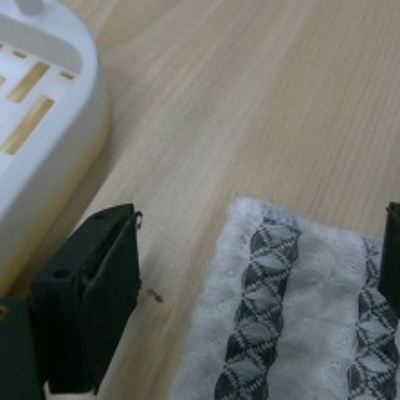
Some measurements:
**Question:** From the camera's point of view, which is nearer: the point at (397,265) or the point at (177,83)?
**Answer:** The point at (397,265)

**Question:** Taking 5.7 centimeters as the threshold, is the point at (383,163) beyond it from the camera?
**Answer:** Yes

**Question:** please estimate depth for the point at (319,11)
[centimeters]
**Answer:** 16.1 centimeters

**Question:** Which of the point at (244,175) and the point at (283,58) is the camera farther from?
**Answer:** The point at (283,58)

**Question:** the depth at the point at (2,83)? [centimeters]
**Answer:** 12.5 centimeters

**Question:** Please estimate how far the point at (319,11) lies from the point at (244,175). [centimeters]
**Answer:** 8.6 centimeters

